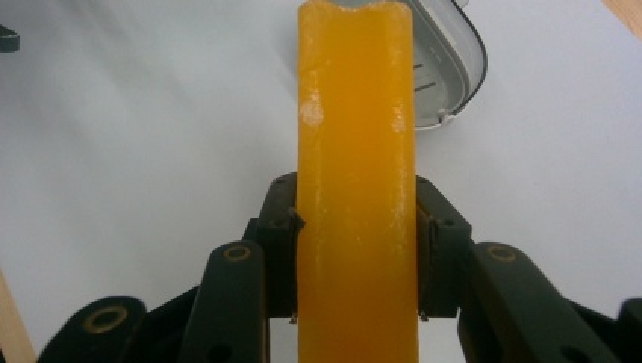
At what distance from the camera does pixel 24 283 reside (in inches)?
8.52

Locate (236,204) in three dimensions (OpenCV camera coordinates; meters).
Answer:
(-0.059, 0.017, 0.232)

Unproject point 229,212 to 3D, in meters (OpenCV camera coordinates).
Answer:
(-0.064, 0.022, 0.231)

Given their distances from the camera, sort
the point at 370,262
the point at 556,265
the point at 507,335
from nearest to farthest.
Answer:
1. the point at 507,335
2. the point at 370,262
3. the point at 556,265

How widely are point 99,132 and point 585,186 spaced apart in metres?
0.363

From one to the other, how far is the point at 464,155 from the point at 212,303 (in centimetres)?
23.1

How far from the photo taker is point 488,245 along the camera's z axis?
7.3cm

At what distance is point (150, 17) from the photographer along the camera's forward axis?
0.262 m

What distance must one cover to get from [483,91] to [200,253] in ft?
0.803

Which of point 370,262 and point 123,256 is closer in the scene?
point 370,262

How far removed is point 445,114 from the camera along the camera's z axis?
194mm

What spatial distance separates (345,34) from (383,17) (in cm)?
1.1

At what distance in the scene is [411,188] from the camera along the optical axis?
0.275 feet

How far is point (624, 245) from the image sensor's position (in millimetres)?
235

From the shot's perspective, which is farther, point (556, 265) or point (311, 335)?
point (556, 265)

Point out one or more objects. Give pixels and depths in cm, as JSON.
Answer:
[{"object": "dish", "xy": [445, 68], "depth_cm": 21.2}]

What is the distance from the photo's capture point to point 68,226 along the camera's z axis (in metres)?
0.225

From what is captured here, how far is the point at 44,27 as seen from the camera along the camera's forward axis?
0.838 ft
